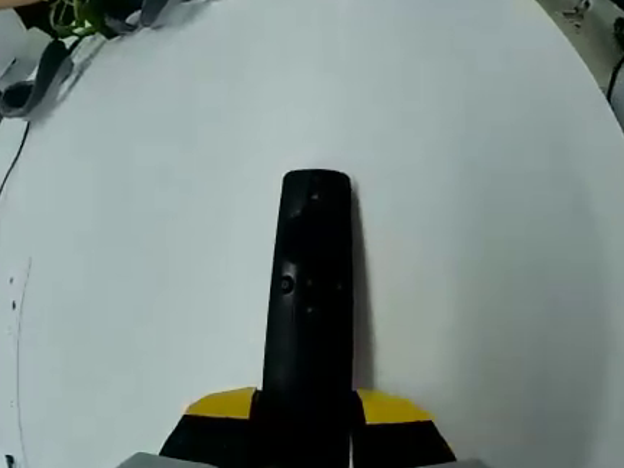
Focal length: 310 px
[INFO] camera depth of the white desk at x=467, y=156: 0.165 m
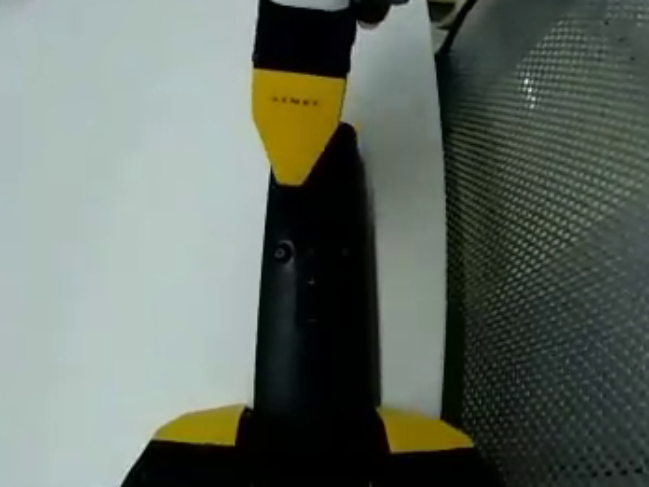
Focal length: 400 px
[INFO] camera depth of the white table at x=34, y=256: 0.151 m
